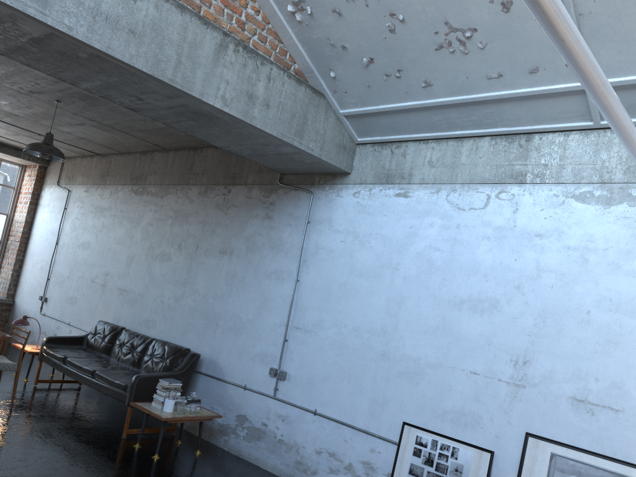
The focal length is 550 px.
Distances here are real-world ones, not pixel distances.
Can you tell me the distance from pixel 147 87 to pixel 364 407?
3.61 m

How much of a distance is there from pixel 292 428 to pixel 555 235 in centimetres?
340

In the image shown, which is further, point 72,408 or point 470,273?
point 72,408

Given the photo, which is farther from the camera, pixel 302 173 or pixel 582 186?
pixel 302 173

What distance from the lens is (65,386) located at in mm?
8329

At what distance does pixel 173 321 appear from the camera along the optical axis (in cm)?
779

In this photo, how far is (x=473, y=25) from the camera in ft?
14.3

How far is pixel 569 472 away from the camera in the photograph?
4171 mm

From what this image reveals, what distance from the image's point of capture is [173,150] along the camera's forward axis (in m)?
8.71

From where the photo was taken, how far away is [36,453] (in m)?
5.35

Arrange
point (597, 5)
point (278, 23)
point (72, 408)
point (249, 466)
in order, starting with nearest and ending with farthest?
point (597, 5)
point (278, 23)
point (249, 466)
point (72, 408)

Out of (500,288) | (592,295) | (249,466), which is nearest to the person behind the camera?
(592,295)

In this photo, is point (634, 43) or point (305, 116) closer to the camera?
point (634, 43)

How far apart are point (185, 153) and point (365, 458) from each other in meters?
5.27

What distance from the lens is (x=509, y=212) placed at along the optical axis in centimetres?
494

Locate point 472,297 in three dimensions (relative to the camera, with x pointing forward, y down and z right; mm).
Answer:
(4998, 533, 1406)

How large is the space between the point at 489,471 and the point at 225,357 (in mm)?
3551

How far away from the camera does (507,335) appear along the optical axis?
4726 mm

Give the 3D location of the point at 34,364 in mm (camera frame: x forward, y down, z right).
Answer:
(9433, 2165, -4856)

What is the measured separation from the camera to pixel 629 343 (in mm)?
4130

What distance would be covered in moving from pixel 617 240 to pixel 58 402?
6895 mm

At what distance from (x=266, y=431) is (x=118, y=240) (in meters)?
4.58

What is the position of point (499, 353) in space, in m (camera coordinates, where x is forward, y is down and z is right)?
(4.74, 0.99, 1.56)
